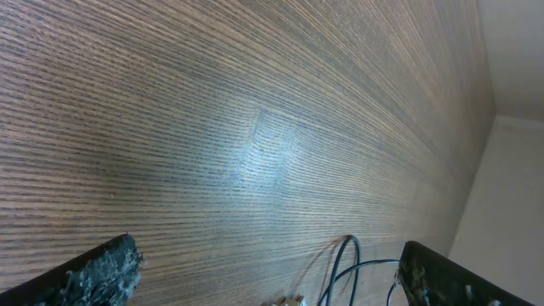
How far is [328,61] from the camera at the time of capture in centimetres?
19.6

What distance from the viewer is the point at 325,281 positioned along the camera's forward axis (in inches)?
11.06

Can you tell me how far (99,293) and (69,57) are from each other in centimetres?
7.9

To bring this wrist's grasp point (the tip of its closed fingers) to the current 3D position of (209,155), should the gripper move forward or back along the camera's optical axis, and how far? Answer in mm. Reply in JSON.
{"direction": "forward", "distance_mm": 50}

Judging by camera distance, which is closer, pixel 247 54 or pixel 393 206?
pixel 247 54

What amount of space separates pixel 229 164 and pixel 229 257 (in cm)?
6.3

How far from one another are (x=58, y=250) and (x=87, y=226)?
1.2 cm

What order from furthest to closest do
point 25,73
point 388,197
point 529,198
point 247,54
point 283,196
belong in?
1. point 529,198
2. point 388,197
3. point 283,196
4. point 247,54
5. point 25,73

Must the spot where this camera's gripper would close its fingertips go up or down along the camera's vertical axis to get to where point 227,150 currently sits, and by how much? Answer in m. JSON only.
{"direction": "up", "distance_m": 0.036}

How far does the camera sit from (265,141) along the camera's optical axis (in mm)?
172

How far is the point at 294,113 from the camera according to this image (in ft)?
0.607

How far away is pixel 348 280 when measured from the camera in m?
0.322

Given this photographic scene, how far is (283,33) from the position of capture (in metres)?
0.161

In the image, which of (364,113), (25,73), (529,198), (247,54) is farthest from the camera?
(529,198)

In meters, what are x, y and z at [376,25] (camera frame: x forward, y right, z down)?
(0.230, 0.088, -0.108)

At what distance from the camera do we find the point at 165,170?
130 mm

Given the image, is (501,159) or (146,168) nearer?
(146,168)

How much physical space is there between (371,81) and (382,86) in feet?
0.081

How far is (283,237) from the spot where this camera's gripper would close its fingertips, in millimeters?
118

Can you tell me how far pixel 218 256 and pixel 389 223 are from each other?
286 millimetres

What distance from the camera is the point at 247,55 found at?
0.483 ft

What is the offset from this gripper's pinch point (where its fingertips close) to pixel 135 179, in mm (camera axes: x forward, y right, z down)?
(26, -60, -22)

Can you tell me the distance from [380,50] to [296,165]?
0.442 feet

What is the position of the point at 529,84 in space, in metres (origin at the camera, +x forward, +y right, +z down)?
(0.600, 0.563, -0.153)

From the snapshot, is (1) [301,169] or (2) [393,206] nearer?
(1) [301,169]

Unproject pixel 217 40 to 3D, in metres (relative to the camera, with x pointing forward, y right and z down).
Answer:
(0.133, -0.027, -0.055)

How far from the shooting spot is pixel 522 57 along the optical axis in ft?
1.703
